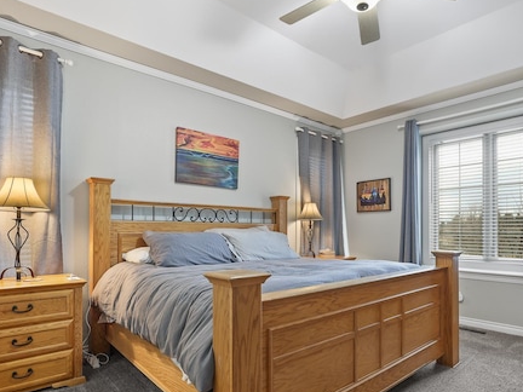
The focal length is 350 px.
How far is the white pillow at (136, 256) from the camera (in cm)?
285.7
